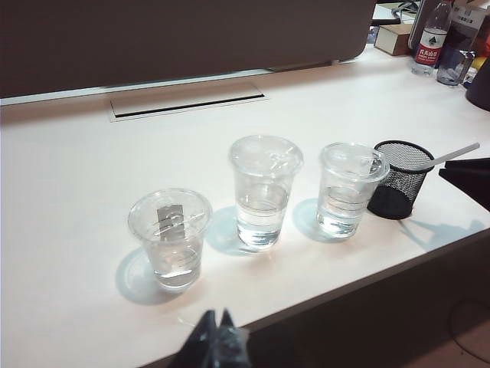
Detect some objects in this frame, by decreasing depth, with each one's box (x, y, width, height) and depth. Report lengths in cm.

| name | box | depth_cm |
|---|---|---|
| brown cardboard box | [374, 24, 38, 32] | 120.8 |
| plastic water bottle | [412, 0, 40, 75] | 102.4 |
| clear glass mug | [436, 46, 39, 40] | 101.4 |
| black partition panel | [0, 0, 375, 97] | 75.4 |
| black mesh pen holder | [368, 140, 65, 79] | 56.3 |
| clear plastic cup | [316, 143, 74, 95] | 46.4 |
| clear plastic cup | [230, 135, 73, 116] | 42.8 |
| clear plastic cup | [128, 189, 84, 103] | 40.9 |

